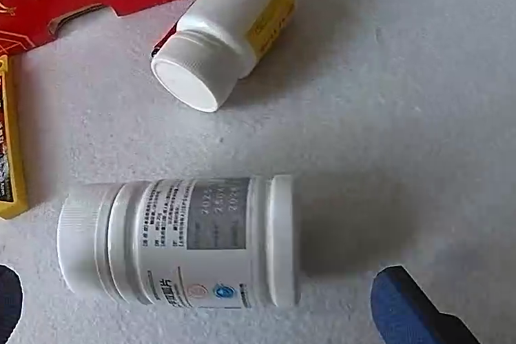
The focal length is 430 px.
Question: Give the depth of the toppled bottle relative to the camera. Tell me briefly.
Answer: 10.7 centimetres.

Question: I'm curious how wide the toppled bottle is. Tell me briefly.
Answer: 3.6 centimetres wide.

